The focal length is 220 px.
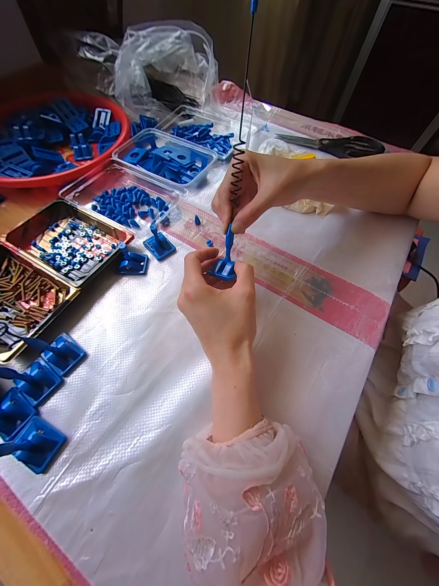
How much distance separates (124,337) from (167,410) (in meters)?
0.10

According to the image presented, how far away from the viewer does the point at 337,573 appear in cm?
78.1

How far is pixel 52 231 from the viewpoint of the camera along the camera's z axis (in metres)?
0.35

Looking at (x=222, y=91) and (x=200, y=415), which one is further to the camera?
(x=222, y=91)

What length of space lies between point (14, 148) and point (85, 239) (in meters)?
0.26

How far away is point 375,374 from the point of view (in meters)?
0.37

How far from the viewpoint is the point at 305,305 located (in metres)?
0.29

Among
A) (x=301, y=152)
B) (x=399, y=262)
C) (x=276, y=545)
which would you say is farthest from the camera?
(x=301, y=152)

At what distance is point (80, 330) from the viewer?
0.911 ft

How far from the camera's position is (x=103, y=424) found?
0.23 m

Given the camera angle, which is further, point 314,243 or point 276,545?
point 314,243

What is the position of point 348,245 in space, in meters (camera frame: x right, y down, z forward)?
(0.212, -0.078, 0.355)

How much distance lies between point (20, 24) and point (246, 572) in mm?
889

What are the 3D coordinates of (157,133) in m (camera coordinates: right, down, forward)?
(-0.123, -0.317, 0.429)

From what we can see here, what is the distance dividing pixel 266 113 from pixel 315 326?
1.778ft

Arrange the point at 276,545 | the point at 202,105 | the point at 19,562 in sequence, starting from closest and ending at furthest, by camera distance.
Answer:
the point at 276,545
the point at 19,562
the point at 202,105

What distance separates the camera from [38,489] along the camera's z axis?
204 millimetres

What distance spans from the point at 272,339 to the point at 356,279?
0.16 metres

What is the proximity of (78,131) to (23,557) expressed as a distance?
25.02 inches

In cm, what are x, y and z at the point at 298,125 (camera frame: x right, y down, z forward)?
(18.7, -39.8, 51.3)

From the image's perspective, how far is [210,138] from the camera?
1.533 ft

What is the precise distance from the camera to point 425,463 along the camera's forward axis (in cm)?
22.5
